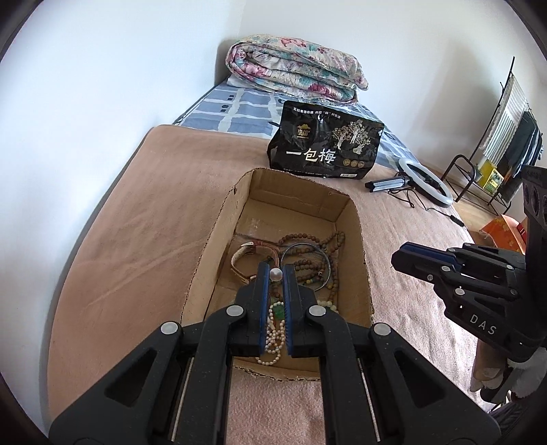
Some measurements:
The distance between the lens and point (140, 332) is 0.168 metres.
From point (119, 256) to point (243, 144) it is 0.349 metres.
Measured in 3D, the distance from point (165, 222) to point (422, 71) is 2.005 metres.
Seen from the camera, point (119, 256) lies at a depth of 0.219 metres.
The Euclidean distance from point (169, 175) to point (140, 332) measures 0.267 metres.
